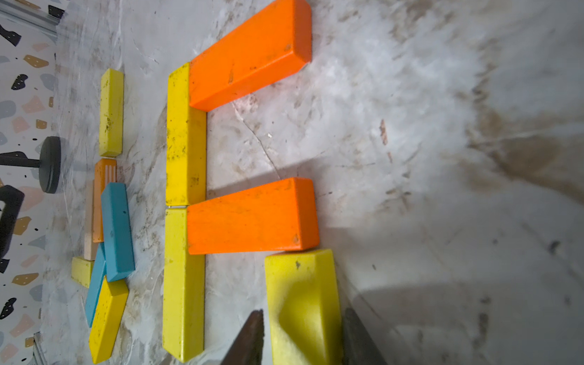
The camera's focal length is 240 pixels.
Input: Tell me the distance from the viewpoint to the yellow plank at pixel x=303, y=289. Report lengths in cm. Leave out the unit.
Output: 9.2
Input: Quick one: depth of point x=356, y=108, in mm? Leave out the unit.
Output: 99
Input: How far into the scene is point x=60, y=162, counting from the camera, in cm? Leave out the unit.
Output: 50.1
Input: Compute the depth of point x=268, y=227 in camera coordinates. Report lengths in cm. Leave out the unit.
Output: 10.6
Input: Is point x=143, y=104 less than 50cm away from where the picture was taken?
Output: yes
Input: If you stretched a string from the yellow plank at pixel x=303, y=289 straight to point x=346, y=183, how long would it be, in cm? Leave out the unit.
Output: 4.4
